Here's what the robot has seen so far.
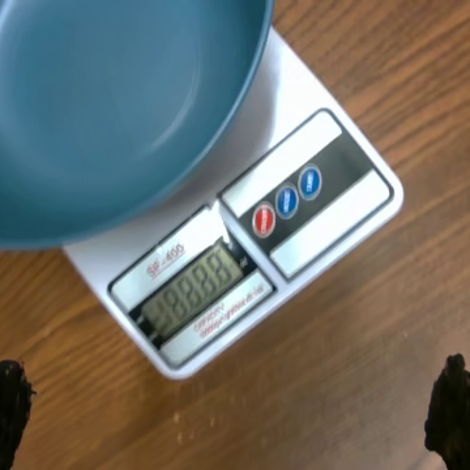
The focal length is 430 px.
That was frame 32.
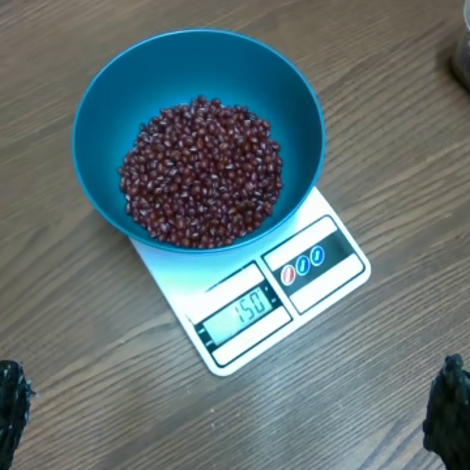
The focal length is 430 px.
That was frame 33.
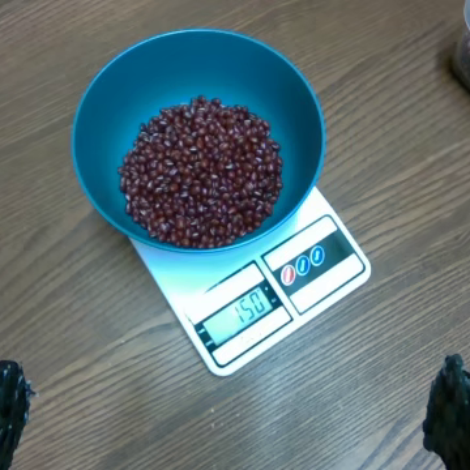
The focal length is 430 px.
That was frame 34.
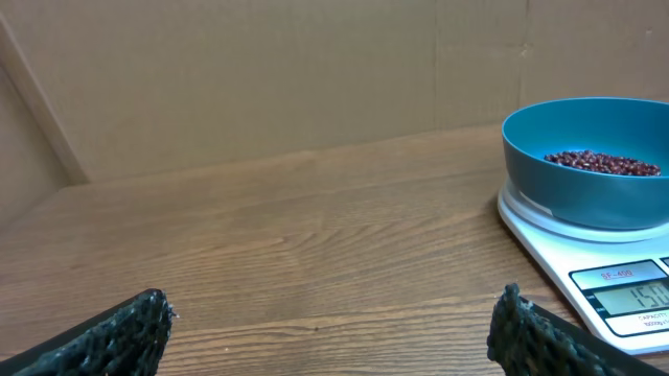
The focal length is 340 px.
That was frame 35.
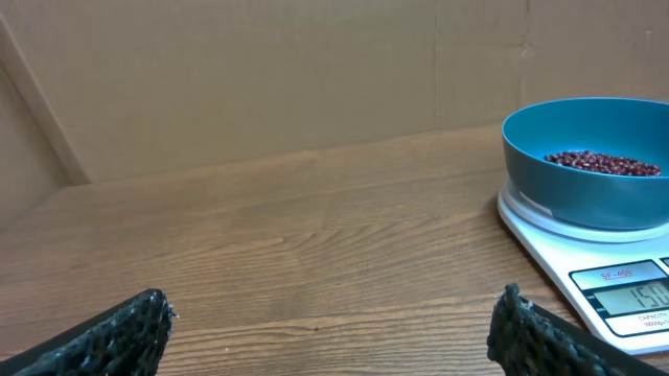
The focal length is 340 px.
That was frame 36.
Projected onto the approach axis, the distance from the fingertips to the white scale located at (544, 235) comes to 0.19 m.
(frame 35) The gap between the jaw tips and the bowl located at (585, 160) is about 0.36 m.
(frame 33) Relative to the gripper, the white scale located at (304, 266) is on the right.
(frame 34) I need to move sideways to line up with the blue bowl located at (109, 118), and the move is 0.09 m to the left.
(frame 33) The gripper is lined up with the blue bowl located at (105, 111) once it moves 0.09 m to the left and 0.02 m up.
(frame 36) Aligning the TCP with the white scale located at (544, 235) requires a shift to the right.
